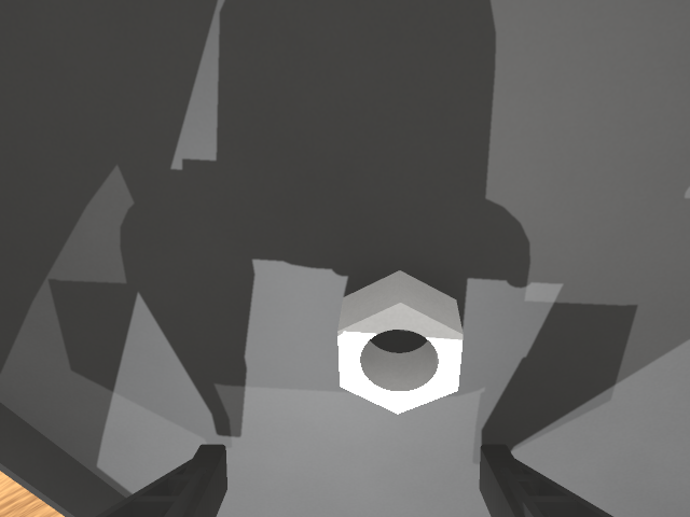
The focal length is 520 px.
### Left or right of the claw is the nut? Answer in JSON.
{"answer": "right"}

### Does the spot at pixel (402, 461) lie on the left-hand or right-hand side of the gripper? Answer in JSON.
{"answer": "right"}

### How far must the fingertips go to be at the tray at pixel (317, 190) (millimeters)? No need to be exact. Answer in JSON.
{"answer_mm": 73}

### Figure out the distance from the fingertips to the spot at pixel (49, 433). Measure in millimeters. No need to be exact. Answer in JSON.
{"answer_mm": 89}

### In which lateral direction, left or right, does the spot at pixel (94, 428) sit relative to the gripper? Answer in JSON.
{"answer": "left"}

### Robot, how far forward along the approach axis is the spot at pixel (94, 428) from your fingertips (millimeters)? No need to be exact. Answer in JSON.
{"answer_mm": 13}

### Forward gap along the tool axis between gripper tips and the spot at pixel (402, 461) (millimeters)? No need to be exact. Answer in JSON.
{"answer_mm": 9}

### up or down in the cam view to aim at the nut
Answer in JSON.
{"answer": "up"}

